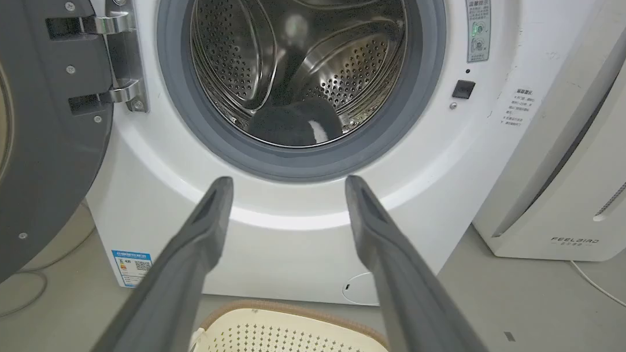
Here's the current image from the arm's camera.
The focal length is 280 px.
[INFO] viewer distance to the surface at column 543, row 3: 12 in.
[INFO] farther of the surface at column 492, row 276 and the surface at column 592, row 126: The surface at column 492, row 276.
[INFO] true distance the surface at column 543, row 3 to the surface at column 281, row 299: 24 in.
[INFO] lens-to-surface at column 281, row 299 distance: 24 in.
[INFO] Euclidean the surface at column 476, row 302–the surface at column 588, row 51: 23 in.
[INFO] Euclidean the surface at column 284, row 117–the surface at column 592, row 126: 25 in.
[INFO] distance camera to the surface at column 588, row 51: 22 in.
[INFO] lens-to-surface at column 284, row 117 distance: 19 in.
